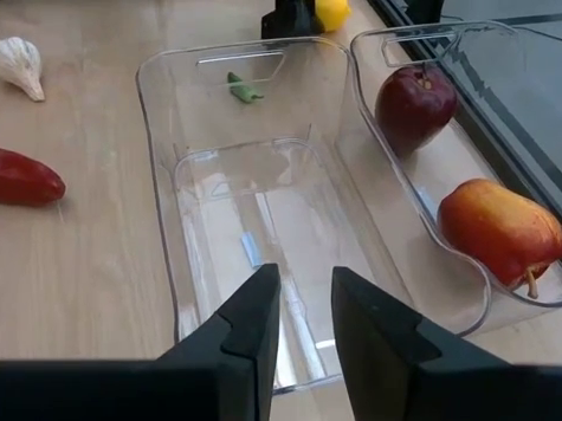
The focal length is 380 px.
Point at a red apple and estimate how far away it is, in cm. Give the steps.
Location: (417, 101)
Opposite edges: (390, 74), (435, 134)
Size in the image = √((435 − 390)² + (134 − 74)²) = 75 px
Real size ≈ 6.7 cm
Depth = focal length × real size ÷ size in the image = 380 × 6.7 ÷ 75 = 33.9 cm
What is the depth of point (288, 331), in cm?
29.2
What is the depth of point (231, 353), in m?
0.06
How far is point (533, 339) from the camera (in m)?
0.30
